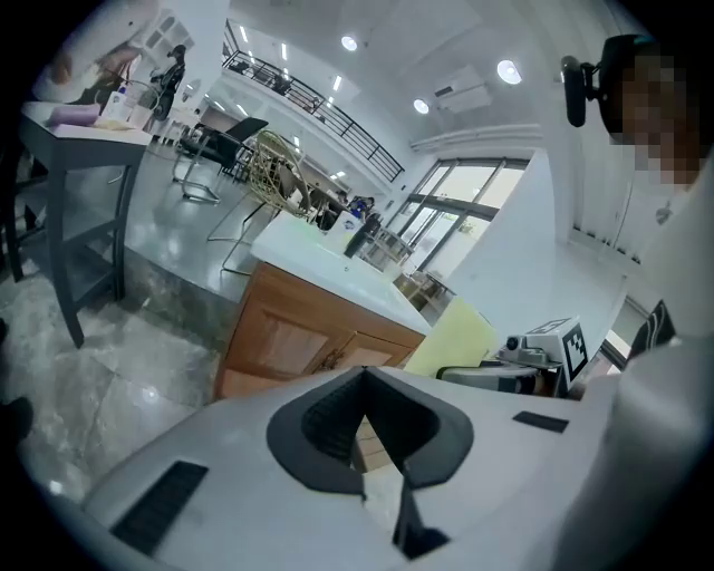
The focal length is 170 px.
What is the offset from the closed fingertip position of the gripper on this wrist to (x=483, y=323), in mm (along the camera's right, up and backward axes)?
(124, 12, -45)

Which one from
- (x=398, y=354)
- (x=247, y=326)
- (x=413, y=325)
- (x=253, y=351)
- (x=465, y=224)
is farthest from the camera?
(x=465, y=224)

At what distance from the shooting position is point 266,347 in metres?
0.377

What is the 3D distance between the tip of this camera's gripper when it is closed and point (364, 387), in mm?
18

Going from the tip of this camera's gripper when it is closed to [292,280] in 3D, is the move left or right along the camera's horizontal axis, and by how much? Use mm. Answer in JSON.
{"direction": "left", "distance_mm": 136}

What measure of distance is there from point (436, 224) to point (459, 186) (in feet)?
4.423

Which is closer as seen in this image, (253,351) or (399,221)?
(253,351)

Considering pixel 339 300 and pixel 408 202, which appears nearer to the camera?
pixel 339 300

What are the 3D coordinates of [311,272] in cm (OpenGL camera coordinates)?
(-9.2, 2.3, -31.0)

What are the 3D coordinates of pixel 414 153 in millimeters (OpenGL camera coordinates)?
(2108, 5163, -5430)

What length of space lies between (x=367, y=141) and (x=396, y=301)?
6.671 meters

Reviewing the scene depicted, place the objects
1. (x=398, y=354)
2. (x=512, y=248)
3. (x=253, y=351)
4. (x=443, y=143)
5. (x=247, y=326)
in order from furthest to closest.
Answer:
(x=443, y=143)
(x=512, y=248)
(x=398, y=354)
(x=253, y=351)
(x=247, y=326)

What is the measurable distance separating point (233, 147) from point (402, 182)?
19.300ft

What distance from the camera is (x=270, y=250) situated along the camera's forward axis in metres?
0.264

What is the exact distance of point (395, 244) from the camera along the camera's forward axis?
272.9 centimetres

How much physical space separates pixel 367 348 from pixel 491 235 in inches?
123.82

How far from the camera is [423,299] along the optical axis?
8.855 feet

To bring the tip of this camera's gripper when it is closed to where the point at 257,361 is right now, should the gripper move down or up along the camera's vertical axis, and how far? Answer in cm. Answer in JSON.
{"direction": "down", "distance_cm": 15.5}

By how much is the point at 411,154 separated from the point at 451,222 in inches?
157.31

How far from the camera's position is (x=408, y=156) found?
214.71 inches

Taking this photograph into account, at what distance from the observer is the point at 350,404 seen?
0.087 metres

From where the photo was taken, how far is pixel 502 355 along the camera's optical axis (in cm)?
17.8

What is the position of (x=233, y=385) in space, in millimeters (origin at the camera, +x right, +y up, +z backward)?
(-502, -399, -515)

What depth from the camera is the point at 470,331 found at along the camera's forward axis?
5.96 inches

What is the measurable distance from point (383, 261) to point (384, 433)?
282.1 cm

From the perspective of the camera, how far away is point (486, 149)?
3.141 metres

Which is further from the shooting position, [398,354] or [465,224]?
[465,224]
